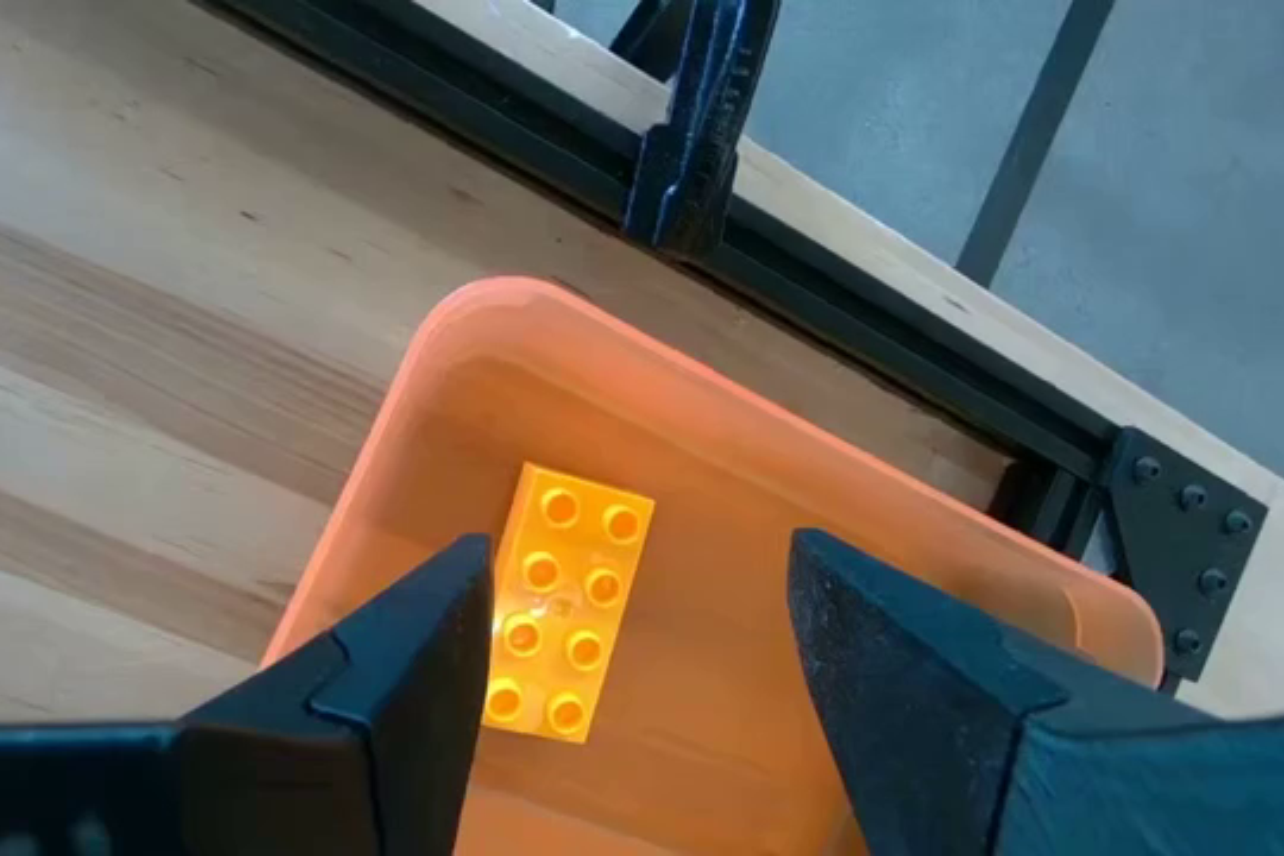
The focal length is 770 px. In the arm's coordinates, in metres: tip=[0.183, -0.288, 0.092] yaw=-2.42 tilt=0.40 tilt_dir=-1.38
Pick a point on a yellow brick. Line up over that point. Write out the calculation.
Yellow brick: at (567, 602)
Going straight down, the gripper lands at: (552, 499)
Gap right in the picture ≈ 0.004 m
Gap up in the picture ≈ -0.025 m
Picture right, in the arm's axes = (cos(yaw), sin(yaw)) = (cos(-2.42), sin(-2.42)) = (-0.751, -0.661)
Picture up, in the arm's axes = (-sin(yaw), cos(yaw)) = (0.661, -0.751)
Move = gap right * picture right + gap up * picture up = 0.004 * (-0.751, -0.661) + (-0.025) * (0.661, -0.751) = (-0.020, 0.016) m
Goal = tip + move = (0.183, -0.288) + (-0.020, 0.016) = (0.163, -0.272) m
Distance to move = sqrt((-0.020)^2 + 0.016^2) = 0.026 m
Lined up already (within 0.02 m)? 0.026 >= 0.02, so no
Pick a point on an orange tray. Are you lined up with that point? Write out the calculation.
Orange tray: at (752, 479)
Going straight down, the gripper lands at: (552, 499)
Gap right in the picture ≈ 0.062 m
Gap up in the picture ≈ 0.003 m
Picture right, in the arm's axes = (cos(yaw), sin(yaw)) = (cos(-2.42), sin(-2.42)) = (-0.751, -0.661)
Picture up, in the arm's axes = (-sin(yaw), cos(yaw)) = (0.661, -0.751)
Move = gap right * picture right + gap up * picture up = 0.062 * (-0.751, -0.661) + 0.003 * (0.661, -0.751) = (-0.045, -0.043) m
Goal = tip + move = (0.183, -0.288) + (-0.045, -0.043) = (0.138, -0.331) m
Distance to move = sqrt((-0.045)^2 + (-0.043)^2) = 0.062 m
Lined up (within 0.02 m)? 0.062 >= 0.02, so no
